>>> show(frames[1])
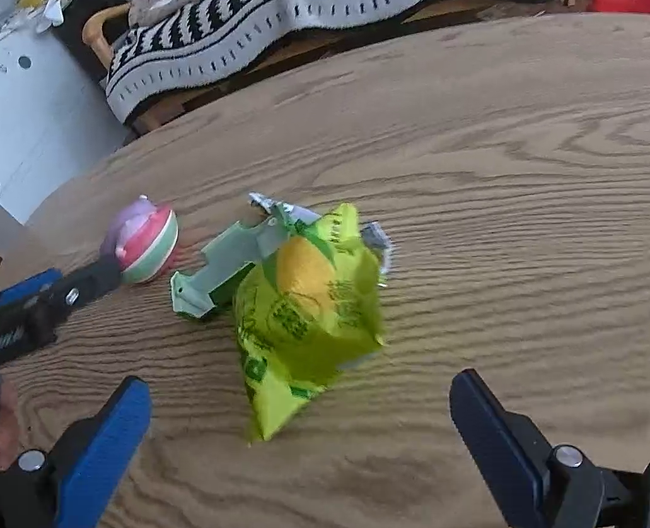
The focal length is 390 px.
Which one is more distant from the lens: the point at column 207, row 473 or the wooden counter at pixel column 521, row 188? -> wooden counter at pixel column 521, row 188
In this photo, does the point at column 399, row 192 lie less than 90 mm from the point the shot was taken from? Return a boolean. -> false
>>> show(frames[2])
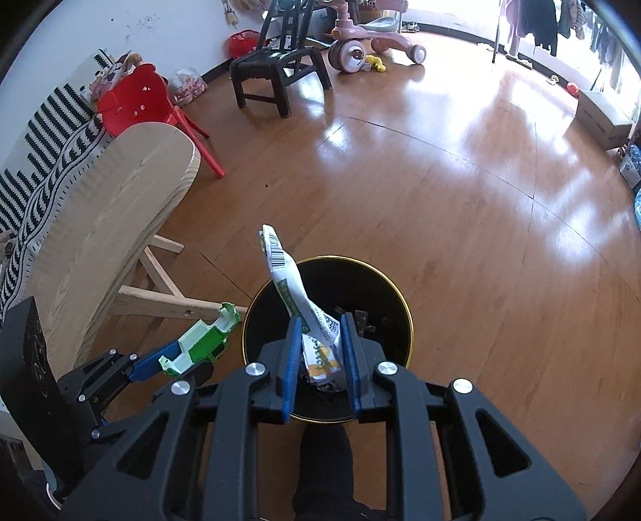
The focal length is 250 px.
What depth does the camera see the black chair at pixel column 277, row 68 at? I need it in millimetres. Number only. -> 781
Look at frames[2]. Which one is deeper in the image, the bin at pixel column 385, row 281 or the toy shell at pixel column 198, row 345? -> bin
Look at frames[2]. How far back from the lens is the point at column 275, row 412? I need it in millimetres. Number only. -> 63
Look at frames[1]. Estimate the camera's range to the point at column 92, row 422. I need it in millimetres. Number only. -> 80
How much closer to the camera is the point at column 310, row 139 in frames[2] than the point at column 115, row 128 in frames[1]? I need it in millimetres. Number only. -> 647
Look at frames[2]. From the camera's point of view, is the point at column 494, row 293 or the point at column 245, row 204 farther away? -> point at column 245, row 204
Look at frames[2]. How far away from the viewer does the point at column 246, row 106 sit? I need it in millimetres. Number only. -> 1128
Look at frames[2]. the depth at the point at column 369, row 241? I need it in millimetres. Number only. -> 647
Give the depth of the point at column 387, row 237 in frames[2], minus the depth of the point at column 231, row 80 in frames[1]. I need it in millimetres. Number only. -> -288
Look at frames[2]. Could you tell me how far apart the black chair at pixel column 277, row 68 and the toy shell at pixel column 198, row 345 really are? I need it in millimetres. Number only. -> 1073
